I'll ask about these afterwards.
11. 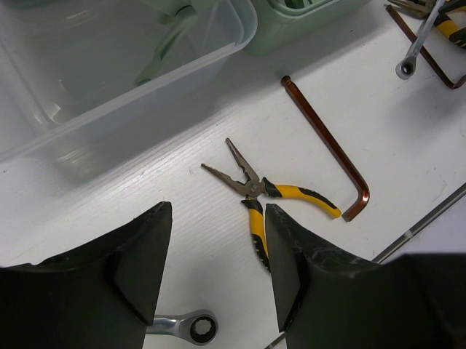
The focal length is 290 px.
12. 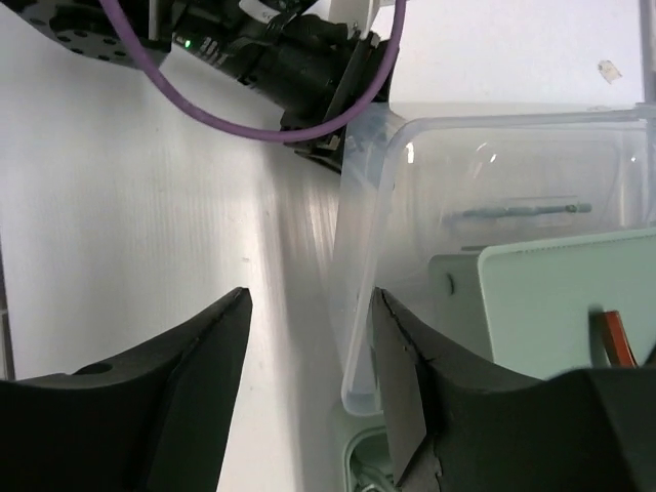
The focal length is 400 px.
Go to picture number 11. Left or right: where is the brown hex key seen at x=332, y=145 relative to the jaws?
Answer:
Right
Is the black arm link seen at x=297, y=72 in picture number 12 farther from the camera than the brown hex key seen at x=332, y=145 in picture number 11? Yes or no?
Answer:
No
